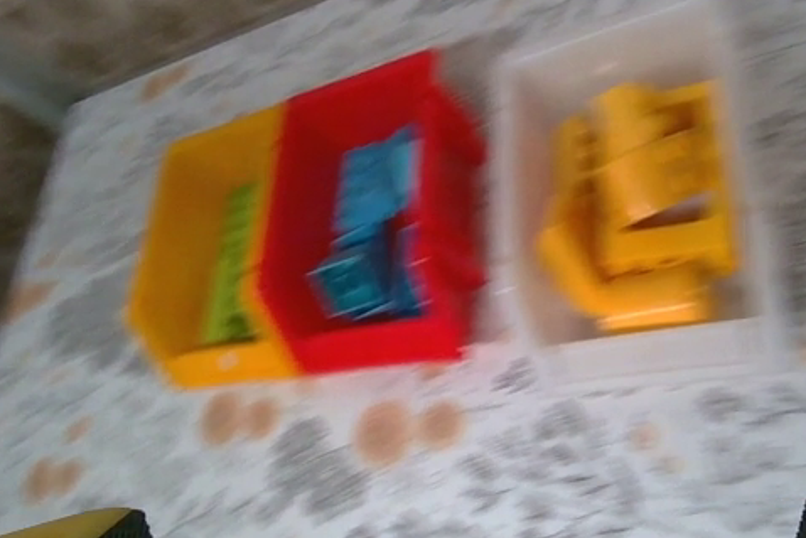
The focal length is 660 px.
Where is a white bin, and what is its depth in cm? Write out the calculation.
Position in the image: (670, 48)
Endpoints: (582, 33), (664, 381)
Size in pixels = √((664 − 582)² + (381 − 33)²) = 358 px
Physical size ≈ 18.1 cm
Depth = focal length × physical size ÷ size in pixels = 660 × 18.1 ÷ 358 = 33.4 cm
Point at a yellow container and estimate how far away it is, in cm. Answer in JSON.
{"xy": [213, 162], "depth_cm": 49.6}
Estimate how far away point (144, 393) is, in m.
0.53
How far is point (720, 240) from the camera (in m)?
0.31
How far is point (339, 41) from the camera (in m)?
0.57
